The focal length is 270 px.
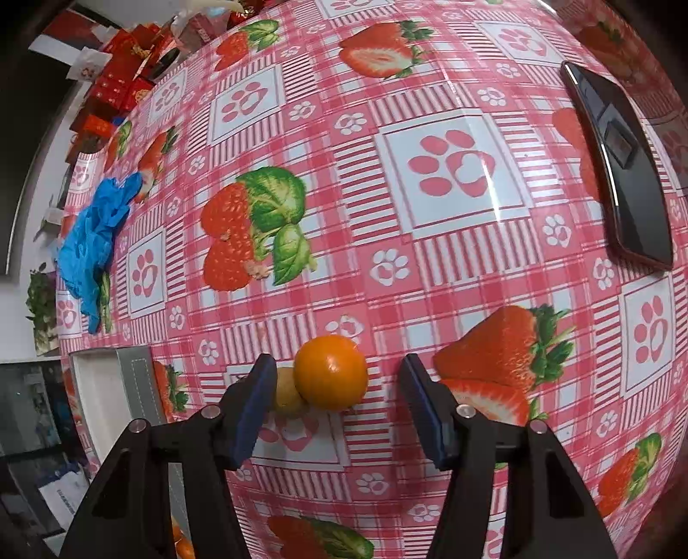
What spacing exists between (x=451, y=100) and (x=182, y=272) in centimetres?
22.0

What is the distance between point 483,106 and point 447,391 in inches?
6.33

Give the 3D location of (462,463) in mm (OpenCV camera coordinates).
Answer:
(32, 44, 53)

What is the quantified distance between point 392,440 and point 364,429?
17 millimetres

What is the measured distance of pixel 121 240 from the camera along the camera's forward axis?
21.6 centimetres

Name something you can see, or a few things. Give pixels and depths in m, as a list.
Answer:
- small orange (331, 372): 0.110 m
- tablecloth (430, 257): 0.124 m

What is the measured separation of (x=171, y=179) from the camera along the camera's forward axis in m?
0.190

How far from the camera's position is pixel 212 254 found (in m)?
0.166

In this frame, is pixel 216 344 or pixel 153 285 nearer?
pixel 216 344

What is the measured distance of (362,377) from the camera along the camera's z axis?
0.116 m

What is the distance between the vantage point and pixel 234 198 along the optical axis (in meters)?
0.163

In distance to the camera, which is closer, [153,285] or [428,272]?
[428,272]

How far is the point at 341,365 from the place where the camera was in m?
0.112

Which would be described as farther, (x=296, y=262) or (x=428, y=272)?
(x=296, y=262)

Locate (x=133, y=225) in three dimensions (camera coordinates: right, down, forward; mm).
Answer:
(-211, -71, 207)

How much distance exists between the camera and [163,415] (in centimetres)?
17.7

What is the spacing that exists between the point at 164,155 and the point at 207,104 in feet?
0.221

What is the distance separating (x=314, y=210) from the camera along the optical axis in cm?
14.4
